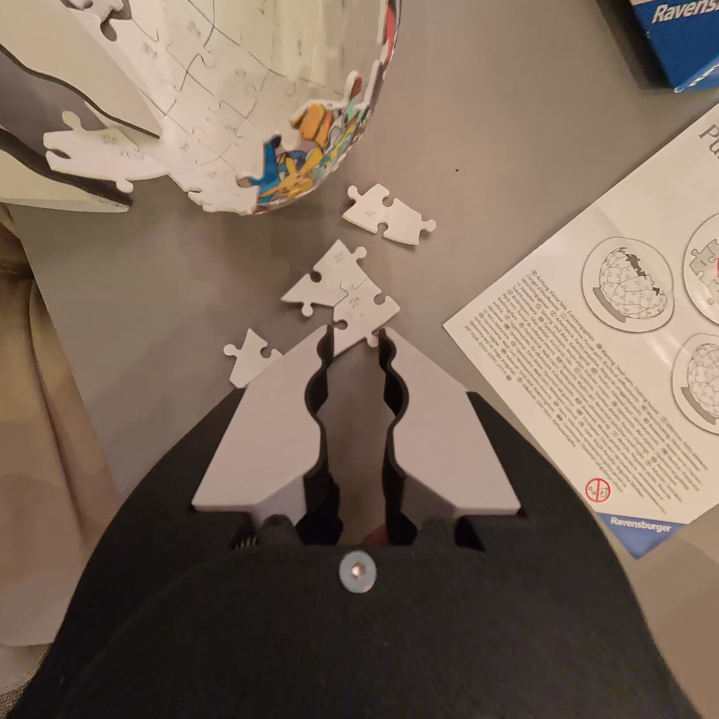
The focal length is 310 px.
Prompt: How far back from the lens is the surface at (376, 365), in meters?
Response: I'd estimate 0.155 meters.

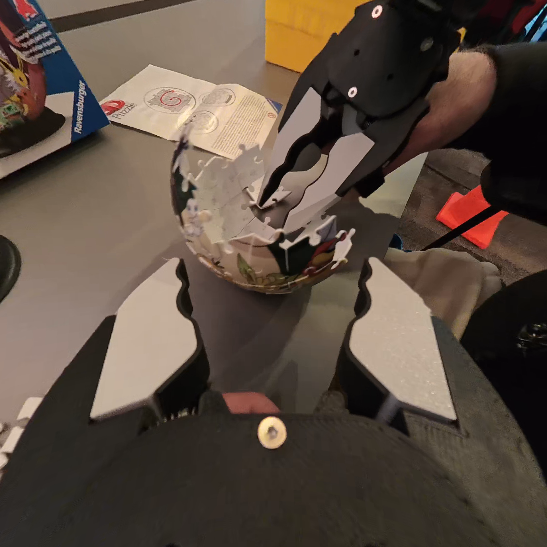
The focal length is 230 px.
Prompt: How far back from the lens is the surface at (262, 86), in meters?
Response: I'd estimate 0.360 meters.

